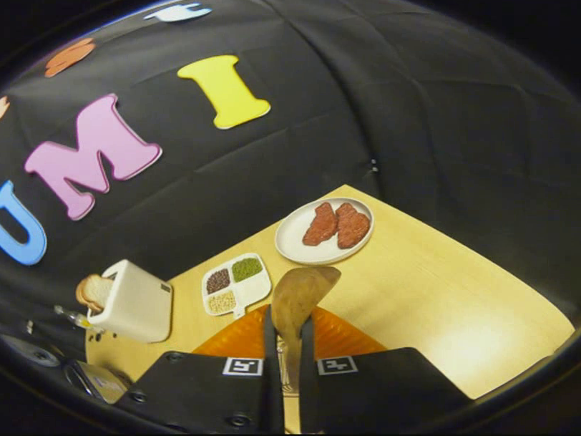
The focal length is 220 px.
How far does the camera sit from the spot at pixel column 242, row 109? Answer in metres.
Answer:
0.440 metres
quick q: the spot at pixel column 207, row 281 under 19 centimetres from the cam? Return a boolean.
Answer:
false
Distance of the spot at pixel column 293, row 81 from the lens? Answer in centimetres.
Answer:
44.4 centimetres
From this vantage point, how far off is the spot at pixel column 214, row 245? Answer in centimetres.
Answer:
57.2 centimetres
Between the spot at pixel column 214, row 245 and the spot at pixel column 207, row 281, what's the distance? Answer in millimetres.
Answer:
191 millimetres
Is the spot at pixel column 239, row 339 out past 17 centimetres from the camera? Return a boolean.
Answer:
false
